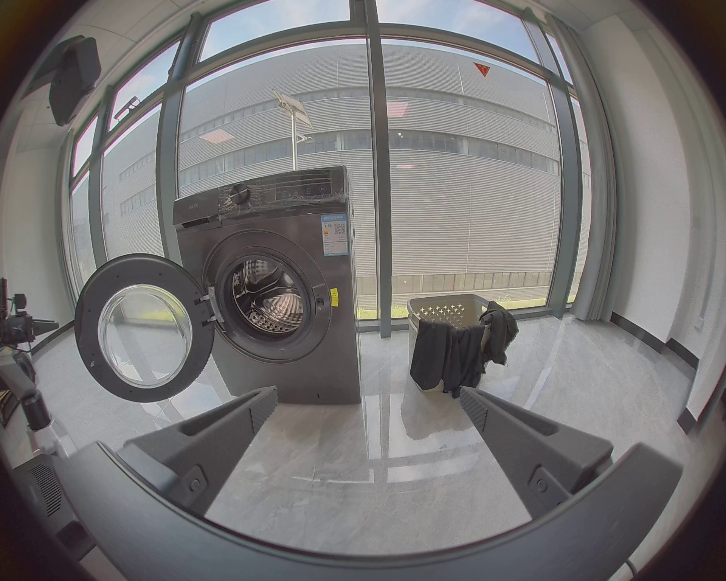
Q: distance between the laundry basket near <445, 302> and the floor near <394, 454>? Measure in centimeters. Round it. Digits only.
67
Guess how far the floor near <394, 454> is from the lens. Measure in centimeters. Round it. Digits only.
52
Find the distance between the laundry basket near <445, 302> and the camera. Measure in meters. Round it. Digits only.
0.89
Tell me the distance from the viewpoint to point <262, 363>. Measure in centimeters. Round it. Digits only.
65
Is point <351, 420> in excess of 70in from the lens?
Nope.
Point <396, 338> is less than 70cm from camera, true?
Nope.
